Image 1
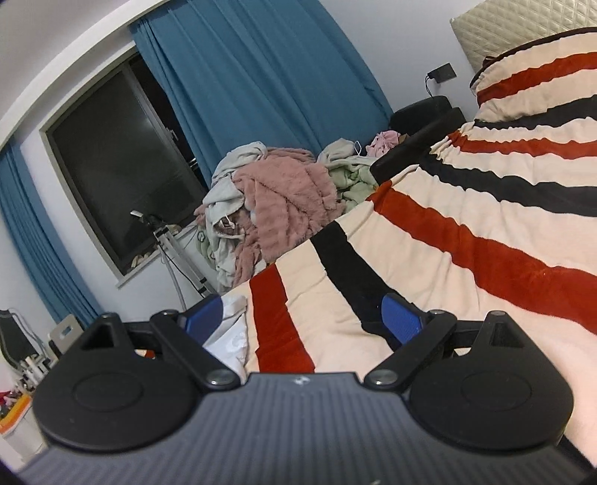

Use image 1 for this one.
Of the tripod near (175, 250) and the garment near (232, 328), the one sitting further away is the tripod.
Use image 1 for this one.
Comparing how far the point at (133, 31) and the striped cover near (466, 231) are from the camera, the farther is the point at (133, 31).
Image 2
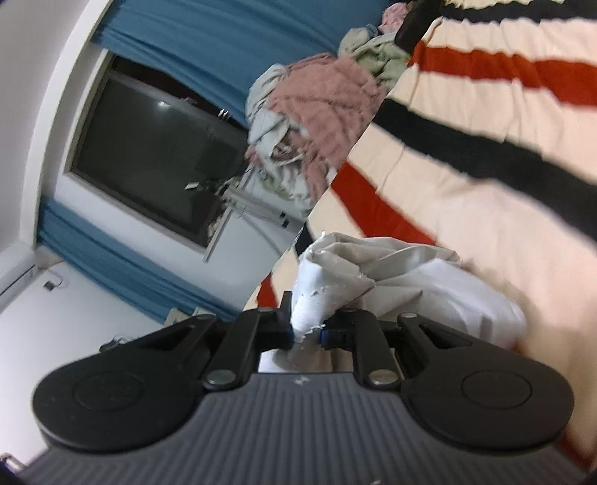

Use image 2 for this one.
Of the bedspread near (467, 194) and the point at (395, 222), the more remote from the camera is the point at (395, 222).
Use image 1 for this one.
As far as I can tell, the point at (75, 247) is 1.57 m from the camera.
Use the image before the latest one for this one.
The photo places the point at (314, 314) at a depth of 0.51 m.
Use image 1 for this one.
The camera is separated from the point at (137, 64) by 1.56 m.
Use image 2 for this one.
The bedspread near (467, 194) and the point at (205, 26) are 1.84 m apart.
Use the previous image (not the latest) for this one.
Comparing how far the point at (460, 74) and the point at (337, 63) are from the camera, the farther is the point at (337, 63).
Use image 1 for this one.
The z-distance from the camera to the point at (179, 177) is 1.81 m.
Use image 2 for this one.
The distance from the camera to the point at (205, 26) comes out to 1.34 m.
